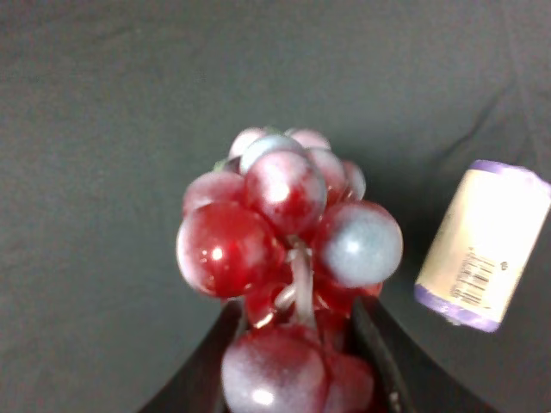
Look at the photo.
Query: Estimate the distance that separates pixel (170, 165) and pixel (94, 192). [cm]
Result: 5.6
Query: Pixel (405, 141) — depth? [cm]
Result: 41.3
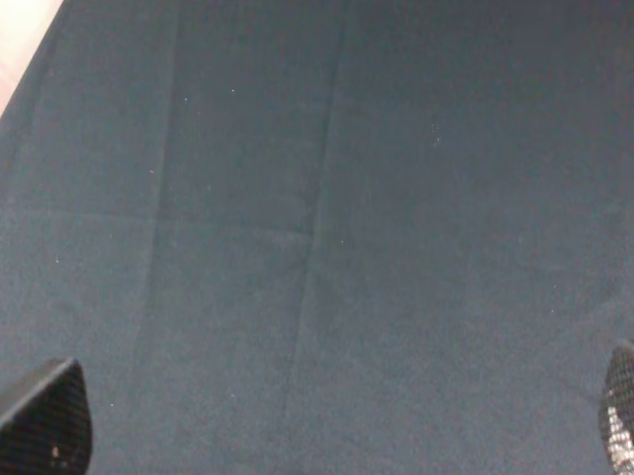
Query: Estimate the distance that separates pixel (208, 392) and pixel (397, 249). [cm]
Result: 15.0
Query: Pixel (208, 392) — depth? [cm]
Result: 35.7
